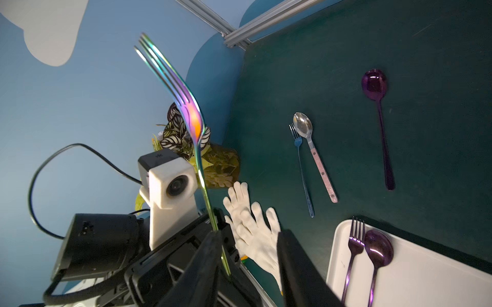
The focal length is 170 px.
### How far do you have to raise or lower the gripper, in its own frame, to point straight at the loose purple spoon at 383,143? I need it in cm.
down: 4.6cm

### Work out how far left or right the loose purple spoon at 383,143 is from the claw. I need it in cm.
right: 24.1cm

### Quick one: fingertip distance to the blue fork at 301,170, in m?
0.356m

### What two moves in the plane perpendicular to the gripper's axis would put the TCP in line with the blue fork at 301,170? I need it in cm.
right: 13.2cm and down: 14.9cm

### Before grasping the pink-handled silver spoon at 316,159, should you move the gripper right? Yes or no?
yes

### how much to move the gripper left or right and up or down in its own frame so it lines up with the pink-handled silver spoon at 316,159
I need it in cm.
right: 15.4cm and down: 11.0cm

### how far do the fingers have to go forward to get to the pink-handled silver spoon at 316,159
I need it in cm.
27.7cm

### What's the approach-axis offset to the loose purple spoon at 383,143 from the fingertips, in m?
0.220m

